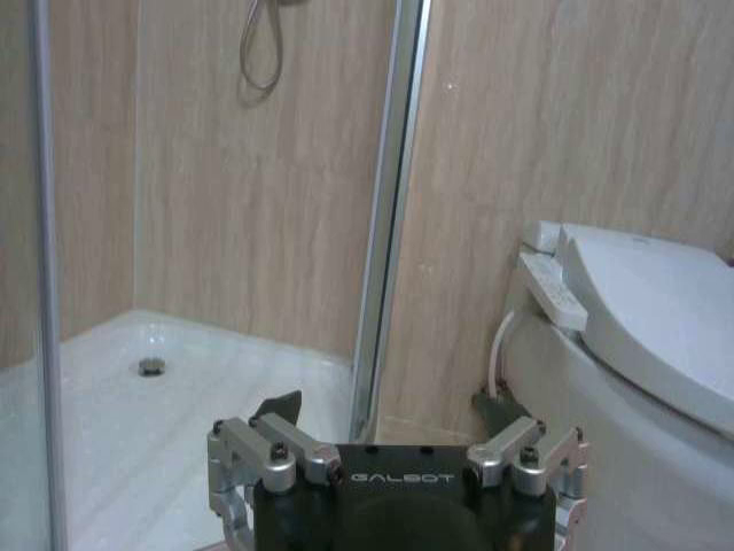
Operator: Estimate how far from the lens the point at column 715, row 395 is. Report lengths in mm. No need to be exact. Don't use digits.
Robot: five hundred fifty-three millimetres
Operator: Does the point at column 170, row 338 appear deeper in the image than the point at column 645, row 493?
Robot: yes
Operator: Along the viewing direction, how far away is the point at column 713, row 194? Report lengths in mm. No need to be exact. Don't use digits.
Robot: one thousand one hundred fifty millimetres
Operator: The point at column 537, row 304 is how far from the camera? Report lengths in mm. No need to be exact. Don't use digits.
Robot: nine hundred twenty millimetres
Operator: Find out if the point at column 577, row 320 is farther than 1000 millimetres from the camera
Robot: no
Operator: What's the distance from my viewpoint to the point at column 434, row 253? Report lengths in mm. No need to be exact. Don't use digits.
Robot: one thousand two hundred three millimetres
